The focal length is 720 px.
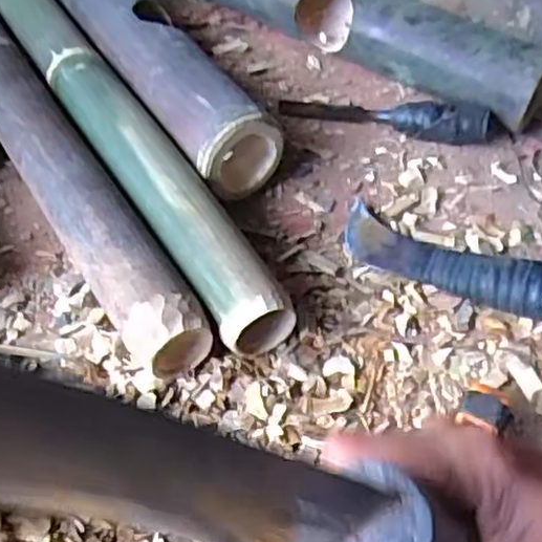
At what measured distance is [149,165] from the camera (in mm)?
592

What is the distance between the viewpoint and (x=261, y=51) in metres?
0.78

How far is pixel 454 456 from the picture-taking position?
216mm

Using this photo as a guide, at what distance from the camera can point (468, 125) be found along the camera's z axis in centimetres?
67.6

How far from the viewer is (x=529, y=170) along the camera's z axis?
67.6 cm

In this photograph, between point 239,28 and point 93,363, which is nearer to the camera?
point 93,363

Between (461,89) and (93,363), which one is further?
(461,89)

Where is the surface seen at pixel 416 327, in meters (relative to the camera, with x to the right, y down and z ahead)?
(0.113, 0.045, 0.559)

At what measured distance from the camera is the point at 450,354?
21.70 inches

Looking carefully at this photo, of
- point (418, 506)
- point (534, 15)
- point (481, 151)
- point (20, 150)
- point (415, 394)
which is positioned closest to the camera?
point (418, 506)

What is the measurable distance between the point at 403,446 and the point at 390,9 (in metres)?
0.58

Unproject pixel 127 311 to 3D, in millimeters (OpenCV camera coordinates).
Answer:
(-102, 29, 506)

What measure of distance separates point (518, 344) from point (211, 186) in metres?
0.28

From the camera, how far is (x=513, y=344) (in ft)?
1.80

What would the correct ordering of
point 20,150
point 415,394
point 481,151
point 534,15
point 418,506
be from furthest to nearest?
point 534,15, point 481,151, point 20,150, point 415,394, point 418,506

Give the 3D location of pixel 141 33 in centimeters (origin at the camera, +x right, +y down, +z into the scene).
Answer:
(-12.2, -22.1, 68.7)

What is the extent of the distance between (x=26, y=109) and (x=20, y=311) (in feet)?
0.61

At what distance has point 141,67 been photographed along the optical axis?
67.1 cm

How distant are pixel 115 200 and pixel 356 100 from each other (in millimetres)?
292

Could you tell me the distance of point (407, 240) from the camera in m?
0.60

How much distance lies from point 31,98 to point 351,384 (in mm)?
379

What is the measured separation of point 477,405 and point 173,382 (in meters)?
0.21
